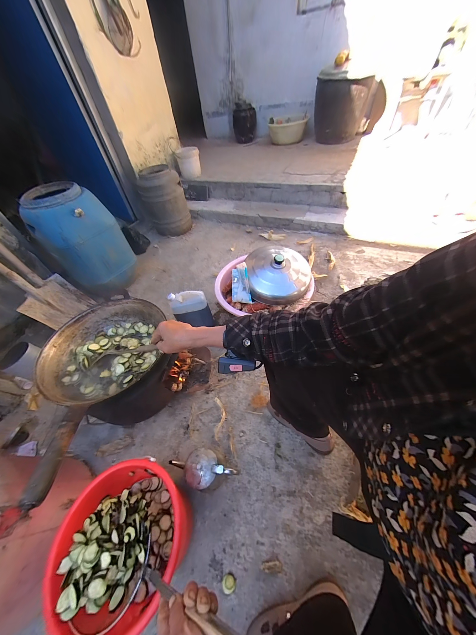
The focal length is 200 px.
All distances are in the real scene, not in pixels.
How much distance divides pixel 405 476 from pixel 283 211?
167.4cm

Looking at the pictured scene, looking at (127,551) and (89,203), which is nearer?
(127,551)

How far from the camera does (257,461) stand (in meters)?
0.649

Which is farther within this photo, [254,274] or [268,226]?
[268,226]

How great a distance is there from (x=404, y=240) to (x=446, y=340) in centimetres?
153.4

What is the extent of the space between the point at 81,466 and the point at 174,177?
1.627 meters

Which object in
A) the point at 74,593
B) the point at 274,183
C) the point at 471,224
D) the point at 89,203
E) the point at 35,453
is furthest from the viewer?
the point at 274,183

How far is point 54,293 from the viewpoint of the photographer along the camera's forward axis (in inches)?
41.26

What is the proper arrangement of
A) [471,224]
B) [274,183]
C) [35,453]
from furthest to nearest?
1. [274,183]
2. [471,224]
3. [35,453]

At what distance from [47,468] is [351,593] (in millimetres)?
698

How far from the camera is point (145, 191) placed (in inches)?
54.69

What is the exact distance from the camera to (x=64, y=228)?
0.908 m

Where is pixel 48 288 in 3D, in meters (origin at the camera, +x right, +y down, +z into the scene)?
(-0.951, -0.146, 1.030)

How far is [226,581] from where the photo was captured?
0.499m

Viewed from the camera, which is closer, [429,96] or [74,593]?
[74,593]

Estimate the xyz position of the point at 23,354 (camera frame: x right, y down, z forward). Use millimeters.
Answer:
(-654, 113, 624)

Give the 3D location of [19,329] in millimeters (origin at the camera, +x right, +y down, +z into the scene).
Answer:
(-1189, 65, 1112)

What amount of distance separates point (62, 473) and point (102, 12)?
2075 millimetres

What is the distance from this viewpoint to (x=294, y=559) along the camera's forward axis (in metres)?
0.510

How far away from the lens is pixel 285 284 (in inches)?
31.85

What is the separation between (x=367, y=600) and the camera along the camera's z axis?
457 mm

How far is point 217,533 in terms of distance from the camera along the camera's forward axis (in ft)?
1.821

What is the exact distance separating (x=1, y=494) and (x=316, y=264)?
4.706ft
